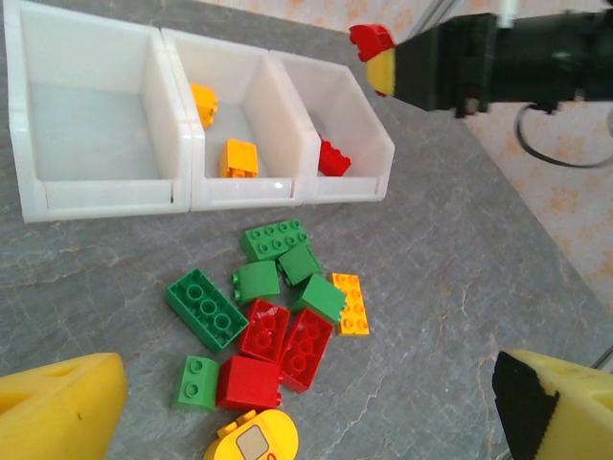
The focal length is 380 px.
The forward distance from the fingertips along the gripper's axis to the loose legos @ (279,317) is 0.194 metres.
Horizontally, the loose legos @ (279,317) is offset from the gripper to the left.
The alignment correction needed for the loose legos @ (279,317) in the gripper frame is 0.024 metres to the left and 0.140 metres down.
